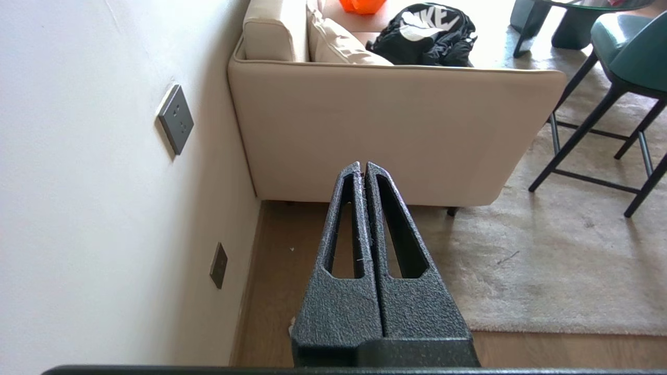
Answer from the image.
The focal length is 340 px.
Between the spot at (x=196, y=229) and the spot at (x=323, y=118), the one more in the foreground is the spot at (x=196, y=229).
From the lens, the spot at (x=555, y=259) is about one hundred twenty-four centimetres away.
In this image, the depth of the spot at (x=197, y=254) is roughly sixty-seven centimetres.
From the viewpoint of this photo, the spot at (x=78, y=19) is thirty-four centimetres away.
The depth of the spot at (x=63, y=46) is thirty-two centimetres.
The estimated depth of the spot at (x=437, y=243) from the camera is one hundred twenty-seven centimetres.
